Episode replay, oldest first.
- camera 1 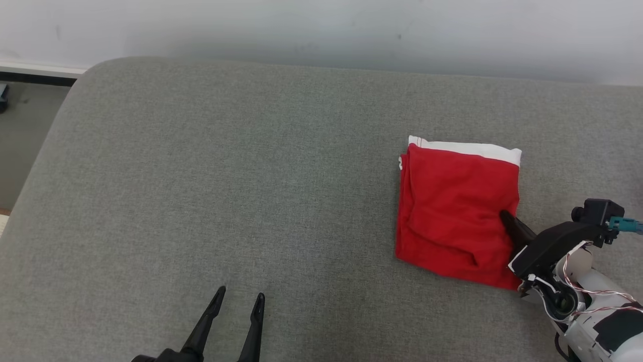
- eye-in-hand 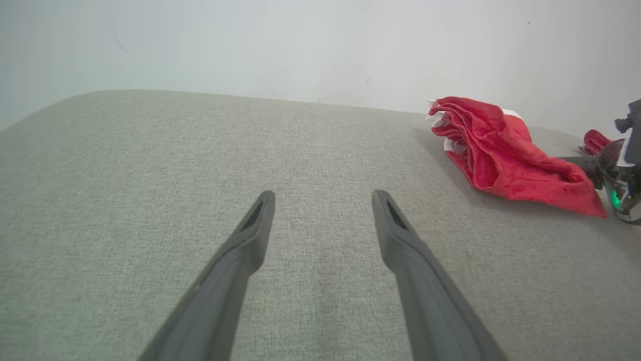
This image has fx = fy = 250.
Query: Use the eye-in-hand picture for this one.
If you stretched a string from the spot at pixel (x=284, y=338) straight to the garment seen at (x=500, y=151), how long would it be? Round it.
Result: 9 in
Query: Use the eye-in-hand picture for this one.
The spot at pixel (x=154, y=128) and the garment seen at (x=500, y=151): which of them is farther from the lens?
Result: The spot at pixel (x=154, y=128)
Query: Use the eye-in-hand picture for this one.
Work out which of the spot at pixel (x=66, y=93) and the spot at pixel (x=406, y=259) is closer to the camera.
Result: The spot at pixel (x=406, y=259)
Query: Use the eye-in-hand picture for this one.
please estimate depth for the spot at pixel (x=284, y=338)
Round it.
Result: 5 in
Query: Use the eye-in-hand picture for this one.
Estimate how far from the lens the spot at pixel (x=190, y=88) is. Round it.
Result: 23 in
